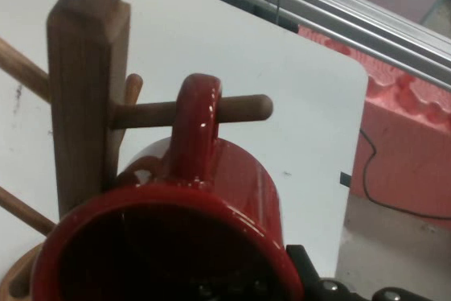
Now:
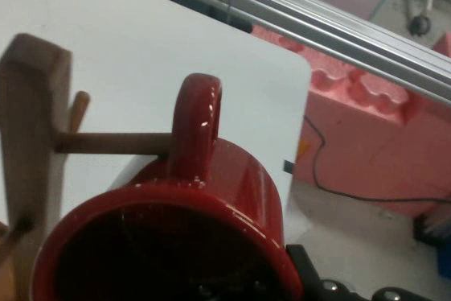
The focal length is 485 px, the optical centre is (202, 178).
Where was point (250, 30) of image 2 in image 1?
[296, 31]
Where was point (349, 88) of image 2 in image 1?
[397, 95]
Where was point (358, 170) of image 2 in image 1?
[401, 180]
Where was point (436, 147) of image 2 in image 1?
out of view
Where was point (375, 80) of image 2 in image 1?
[425, 87]
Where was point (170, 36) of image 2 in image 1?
[221, 37]
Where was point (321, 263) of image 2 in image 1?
[359, 276]
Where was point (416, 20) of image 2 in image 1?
out of view
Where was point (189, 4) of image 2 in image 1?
[236, 5]
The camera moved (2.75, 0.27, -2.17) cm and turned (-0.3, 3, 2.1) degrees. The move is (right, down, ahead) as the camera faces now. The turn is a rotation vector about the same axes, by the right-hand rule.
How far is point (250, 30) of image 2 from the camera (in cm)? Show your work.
In image 1: (296, 31)
Lens distortion: small
With the camera's turn undone = (296, 31) rotated by (0.3, -3, -2.1) degrees = (265, 27)
Parallax in x = 265 − 250 = 15 px
Pixels from centre = 265 − 202 = 63 px
Depth = (focal length × move right − pixels from centre × move ahead) / parallax = (485 × 2.75 − 63 × (-2.17)) / 15 = (1333.75 − (-136.71)) / 15 = 1470.46 / 15 = 98.0 cm
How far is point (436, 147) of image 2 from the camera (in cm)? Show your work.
In image 1: out of view, so can't triangulate
Estimated depth ≈ 112.0 cm
